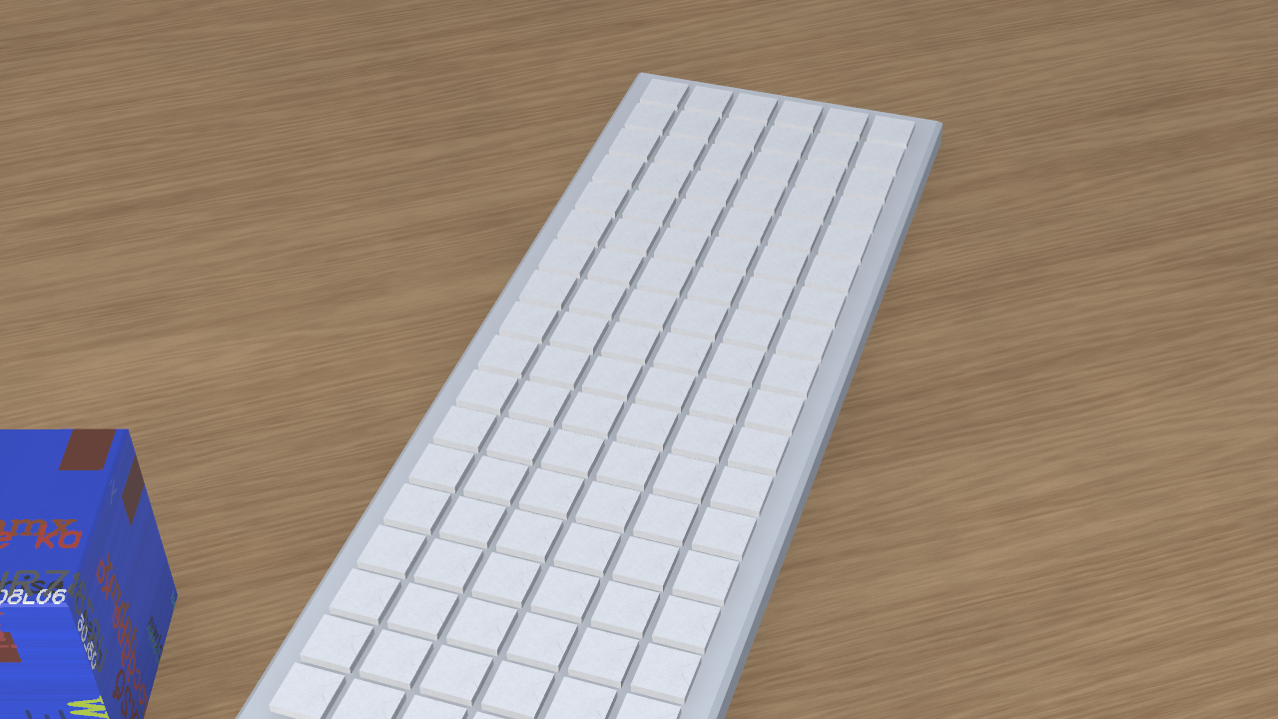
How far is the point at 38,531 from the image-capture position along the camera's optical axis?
479 mm

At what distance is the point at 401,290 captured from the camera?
669 mm

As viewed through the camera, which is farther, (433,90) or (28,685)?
(433,90)

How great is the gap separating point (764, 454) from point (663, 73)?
257 mm

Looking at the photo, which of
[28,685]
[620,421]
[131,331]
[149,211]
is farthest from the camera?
[149,211]

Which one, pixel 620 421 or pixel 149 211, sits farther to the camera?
pixel 149 211

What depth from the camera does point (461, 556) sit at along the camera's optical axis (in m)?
0.55

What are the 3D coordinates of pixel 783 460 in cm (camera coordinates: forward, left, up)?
(57.6, -4.7, -3.3)

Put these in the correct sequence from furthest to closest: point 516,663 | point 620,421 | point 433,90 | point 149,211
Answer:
point 433,90
point 149,211
point 620,421
point 516,663

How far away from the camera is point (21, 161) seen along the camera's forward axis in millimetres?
739

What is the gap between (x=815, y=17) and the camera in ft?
2.65

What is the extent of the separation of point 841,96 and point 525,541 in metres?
0.29

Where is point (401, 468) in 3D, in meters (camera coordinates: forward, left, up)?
(0.578, 0.077, -0.035)

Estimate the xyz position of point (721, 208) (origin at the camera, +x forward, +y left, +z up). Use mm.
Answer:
(674, -31, 57)

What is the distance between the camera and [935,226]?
2.264ft

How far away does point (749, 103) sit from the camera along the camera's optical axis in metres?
0.73

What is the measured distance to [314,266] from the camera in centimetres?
68.1

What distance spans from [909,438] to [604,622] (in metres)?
0.14

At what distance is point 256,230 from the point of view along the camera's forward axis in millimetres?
699

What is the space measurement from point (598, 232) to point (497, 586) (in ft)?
0.58

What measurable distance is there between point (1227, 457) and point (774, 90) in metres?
0.27

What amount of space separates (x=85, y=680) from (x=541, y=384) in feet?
0.61

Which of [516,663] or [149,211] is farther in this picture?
[149,211]
